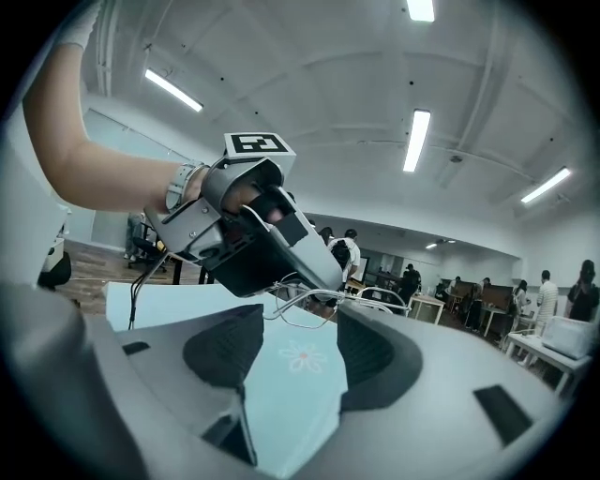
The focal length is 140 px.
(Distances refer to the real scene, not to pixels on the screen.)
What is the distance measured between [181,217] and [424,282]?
6813 mm

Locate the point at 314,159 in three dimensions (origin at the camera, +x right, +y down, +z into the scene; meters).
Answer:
(0.420, -2.200, 3.660)

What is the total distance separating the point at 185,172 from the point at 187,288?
0.678 m

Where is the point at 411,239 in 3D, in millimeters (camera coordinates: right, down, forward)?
(4460, 47, 4816)

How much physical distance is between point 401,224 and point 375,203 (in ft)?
2.628

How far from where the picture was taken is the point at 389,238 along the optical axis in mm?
5180

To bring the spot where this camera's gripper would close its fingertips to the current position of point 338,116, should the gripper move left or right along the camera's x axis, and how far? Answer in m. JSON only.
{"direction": "right", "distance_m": 0.770}

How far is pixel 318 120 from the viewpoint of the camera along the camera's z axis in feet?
7.944

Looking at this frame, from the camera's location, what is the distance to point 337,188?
3.722m

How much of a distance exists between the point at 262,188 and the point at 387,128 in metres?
3.261

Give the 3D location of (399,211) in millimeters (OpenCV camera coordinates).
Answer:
(2357, -634, 2898)

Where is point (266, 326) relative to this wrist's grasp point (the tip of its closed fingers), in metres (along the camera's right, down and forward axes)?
(-0.124, 0.301, 0.400)

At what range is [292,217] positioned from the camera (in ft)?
0.395

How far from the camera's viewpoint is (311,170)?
4138 mm

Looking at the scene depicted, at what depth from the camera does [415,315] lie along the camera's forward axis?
2798 mm

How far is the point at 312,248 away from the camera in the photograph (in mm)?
120

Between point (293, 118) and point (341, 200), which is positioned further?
point (341, 200)

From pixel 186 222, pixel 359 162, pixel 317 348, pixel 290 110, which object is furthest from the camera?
pixel 359 162

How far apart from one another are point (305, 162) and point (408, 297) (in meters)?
4.166

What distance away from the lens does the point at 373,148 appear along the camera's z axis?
2.615 meters

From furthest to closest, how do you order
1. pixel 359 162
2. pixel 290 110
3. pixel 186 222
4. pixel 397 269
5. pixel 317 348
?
1. pixel 397 269
2. pixel 359 162
3. pixel 290 110
4. pixel 317 348
5. pixel 186 222

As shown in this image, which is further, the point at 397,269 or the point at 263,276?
the point at 397,269

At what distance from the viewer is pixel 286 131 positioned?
291.9cm

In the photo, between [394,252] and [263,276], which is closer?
[263,276]

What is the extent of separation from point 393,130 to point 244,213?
130.54 inches

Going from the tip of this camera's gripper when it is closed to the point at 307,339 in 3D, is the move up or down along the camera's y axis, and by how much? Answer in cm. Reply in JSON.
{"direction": "down", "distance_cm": 33.7}

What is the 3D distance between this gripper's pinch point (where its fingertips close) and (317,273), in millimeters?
34
